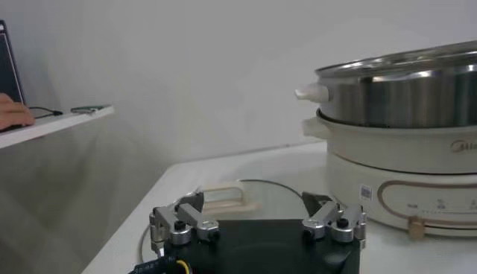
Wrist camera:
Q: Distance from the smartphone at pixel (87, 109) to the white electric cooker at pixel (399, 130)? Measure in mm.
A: 595 millimetres.
